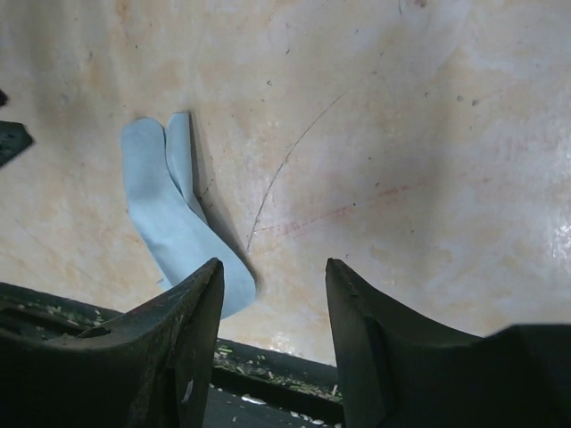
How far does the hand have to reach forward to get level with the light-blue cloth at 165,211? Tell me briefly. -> 5.2 cm.
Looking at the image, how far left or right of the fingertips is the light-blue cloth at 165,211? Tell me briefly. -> Roughly 6.6 cm left.
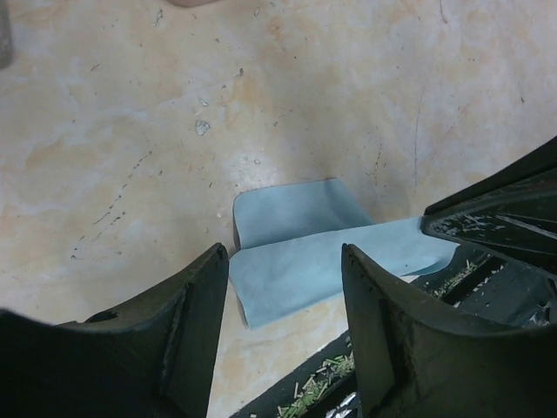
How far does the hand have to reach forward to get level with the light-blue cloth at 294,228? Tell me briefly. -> 5.3 cm.
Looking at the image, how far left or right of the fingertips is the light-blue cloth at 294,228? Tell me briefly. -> Roughly 0.6 cm right.
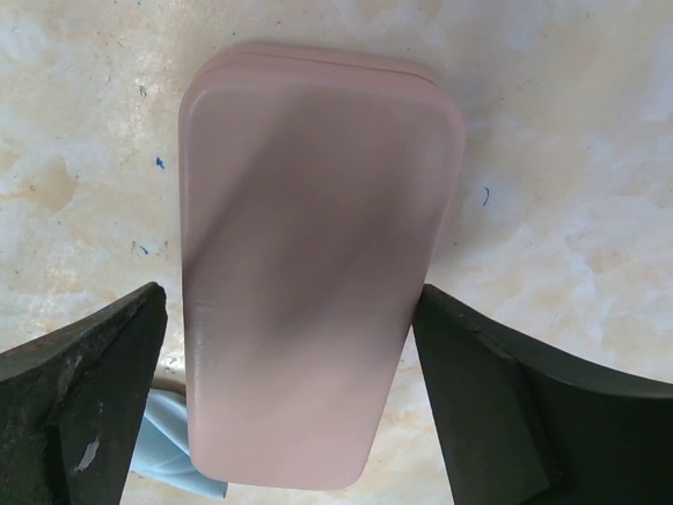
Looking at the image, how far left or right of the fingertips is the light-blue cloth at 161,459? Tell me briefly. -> Roughly 5.8 cm left.
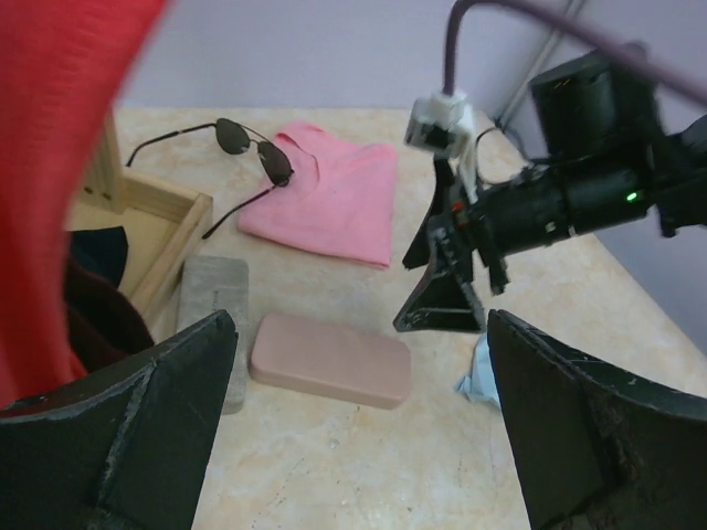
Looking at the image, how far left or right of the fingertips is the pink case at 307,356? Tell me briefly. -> Roughly 5.3 cm left.
